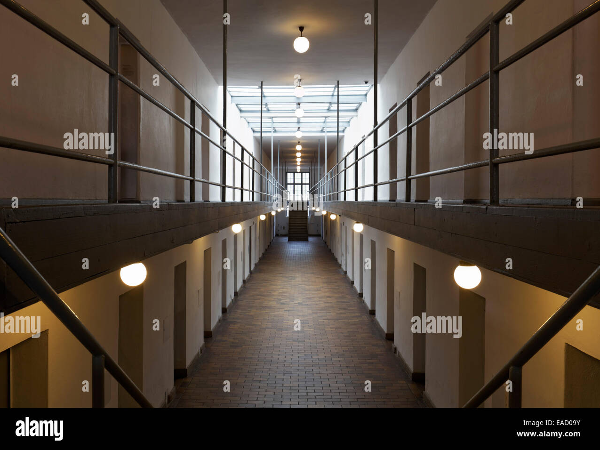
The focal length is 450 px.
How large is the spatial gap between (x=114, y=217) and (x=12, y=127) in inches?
54.6

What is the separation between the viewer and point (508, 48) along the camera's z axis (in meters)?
4.08

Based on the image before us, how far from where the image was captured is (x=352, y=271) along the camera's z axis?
47.1 ft

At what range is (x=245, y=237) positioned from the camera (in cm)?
1480

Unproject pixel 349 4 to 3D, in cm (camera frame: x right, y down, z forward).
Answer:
(76, -337, 686)

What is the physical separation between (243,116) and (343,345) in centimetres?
1026

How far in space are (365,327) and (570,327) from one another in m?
7.16

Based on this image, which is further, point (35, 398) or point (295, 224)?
point (295, 224)

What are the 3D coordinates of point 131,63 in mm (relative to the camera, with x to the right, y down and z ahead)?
(-2097, -2005, 5560)

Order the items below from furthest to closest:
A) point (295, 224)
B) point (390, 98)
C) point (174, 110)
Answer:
point (295, 224)
point (390, 98)
point (174, 110)

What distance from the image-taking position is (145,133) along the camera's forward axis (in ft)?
19.4

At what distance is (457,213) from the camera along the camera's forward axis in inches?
103

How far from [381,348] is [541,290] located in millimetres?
5653

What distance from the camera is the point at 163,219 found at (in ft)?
10.2

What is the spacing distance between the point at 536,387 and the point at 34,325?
3.59 meters

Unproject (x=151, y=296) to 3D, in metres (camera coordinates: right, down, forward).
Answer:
(-1.82, 0.88, 5.48)

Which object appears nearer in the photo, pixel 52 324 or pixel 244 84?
pixel 52 324

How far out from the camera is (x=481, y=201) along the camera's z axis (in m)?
4.90

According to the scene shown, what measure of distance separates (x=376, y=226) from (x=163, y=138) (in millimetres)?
3675

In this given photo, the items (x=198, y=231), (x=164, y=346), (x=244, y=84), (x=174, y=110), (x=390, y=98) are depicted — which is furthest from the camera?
(x=244, y=84)

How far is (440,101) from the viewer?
6.10 metres

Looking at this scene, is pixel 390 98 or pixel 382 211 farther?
pixel 390 98

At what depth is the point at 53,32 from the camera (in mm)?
1679
